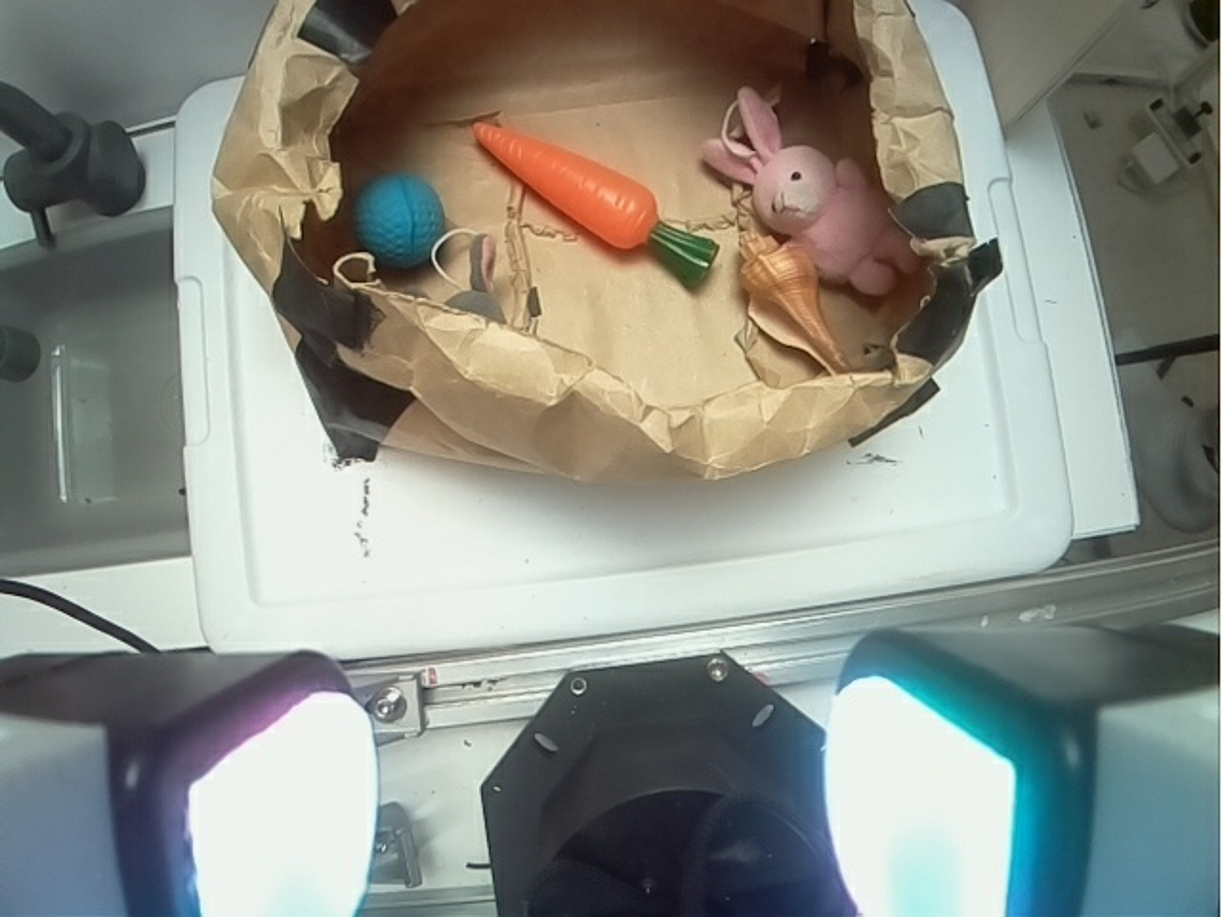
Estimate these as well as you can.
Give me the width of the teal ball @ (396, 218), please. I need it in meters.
That'd be about 0.039 m.
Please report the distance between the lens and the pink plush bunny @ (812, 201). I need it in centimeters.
The pink plush bunny @ (812, 201) sits about 26.3 cm away.
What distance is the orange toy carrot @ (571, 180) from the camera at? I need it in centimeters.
The camera is 28.4 cm from the orange toy carrot @ (571, 180).
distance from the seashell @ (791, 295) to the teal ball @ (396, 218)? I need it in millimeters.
~172 mm
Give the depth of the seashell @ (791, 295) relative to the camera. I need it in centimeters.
I'd estimate 26.6 cm.
